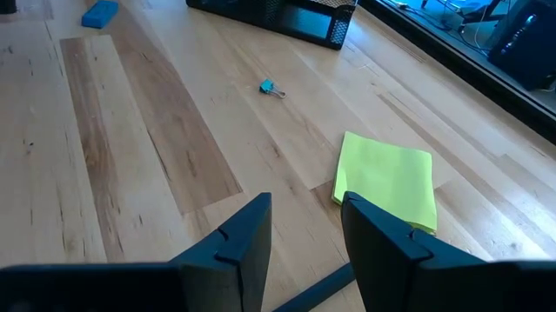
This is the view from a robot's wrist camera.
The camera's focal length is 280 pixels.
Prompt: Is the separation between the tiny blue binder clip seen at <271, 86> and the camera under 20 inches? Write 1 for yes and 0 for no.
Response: 1

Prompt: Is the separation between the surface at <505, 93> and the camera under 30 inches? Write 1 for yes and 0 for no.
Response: 1

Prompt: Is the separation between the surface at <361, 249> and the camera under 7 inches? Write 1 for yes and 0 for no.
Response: 1

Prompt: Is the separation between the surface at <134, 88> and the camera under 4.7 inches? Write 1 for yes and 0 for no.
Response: 0

